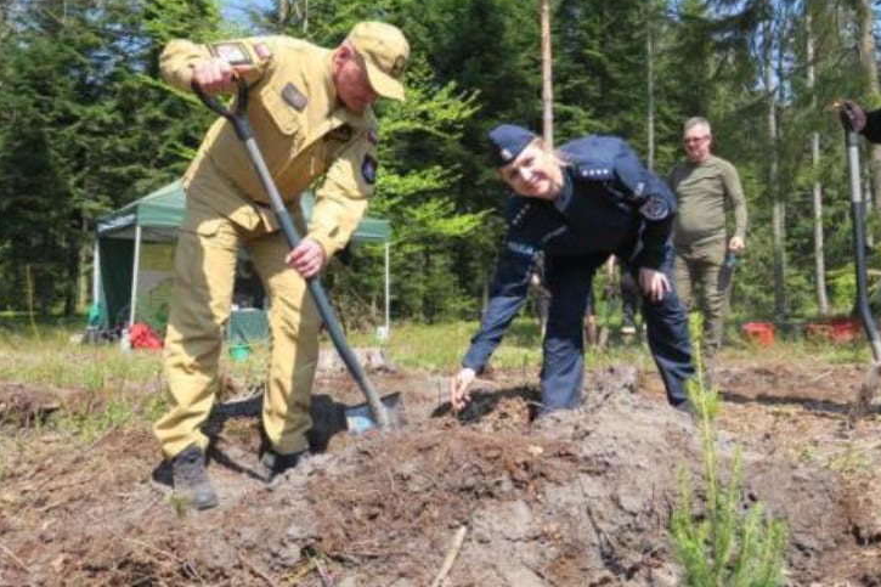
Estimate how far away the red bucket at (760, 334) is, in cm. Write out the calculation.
Opposite edges: (742, 332), (775, 332)
Real size ~ 37.0 cm
Apparent size = 775 - 742 = 33 px
Focal length ~ 850 px
Distance = focal length * real size / apparent size = 850 * 37.0 / 33 = 953.0 cm
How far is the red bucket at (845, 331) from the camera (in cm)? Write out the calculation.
Opposite edges: (825, 330), (860, 330)
Real size ~ 38.0 cm
Apparent size = 860 - 825 = 35 px
Distance = focal length * real size / apparent size = 850 * 38.0 / 35 = 922.9 cm
